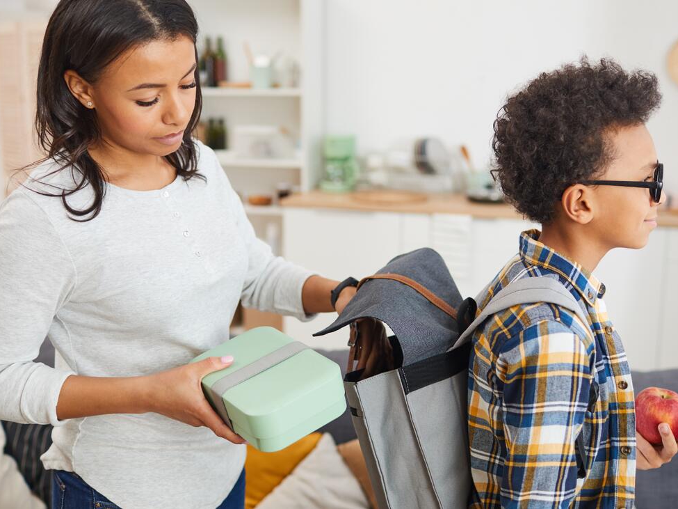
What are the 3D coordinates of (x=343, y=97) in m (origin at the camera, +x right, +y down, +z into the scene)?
(0.02, -0.87, 4.13)

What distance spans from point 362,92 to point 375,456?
128 inches

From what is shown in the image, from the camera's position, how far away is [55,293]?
1.00m

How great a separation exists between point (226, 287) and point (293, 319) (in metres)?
2.64

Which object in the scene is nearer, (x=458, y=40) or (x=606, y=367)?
(x=606, y=367)

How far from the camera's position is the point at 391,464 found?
1.08 m

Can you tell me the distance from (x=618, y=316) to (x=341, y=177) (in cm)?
155

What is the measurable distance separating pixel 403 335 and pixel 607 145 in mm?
443

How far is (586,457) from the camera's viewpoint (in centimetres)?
111

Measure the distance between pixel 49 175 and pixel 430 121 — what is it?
3210 millimetres

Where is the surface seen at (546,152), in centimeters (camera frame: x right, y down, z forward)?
(32, -16, 115)

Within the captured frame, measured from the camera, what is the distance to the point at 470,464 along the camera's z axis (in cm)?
114

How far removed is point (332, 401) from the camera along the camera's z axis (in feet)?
3.36

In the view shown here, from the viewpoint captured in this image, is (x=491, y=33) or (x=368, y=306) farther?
(x=491, y=33)

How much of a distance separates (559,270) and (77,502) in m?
0.82

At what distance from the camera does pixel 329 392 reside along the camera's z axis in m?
1.02

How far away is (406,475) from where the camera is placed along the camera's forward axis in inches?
42.6

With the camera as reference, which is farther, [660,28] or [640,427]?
[660,28]

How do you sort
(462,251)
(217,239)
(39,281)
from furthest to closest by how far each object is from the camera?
(462,251)
(217,239)
(39,281)

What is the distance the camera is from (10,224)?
977 mm

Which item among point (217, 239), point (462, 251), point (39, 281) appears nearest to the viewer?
point (39, 281)

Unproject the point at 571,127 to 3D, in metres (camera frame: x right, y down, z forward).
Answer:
(0.36, -0.19, 1.13)

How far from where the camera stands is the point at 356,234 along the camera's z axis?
3689mm
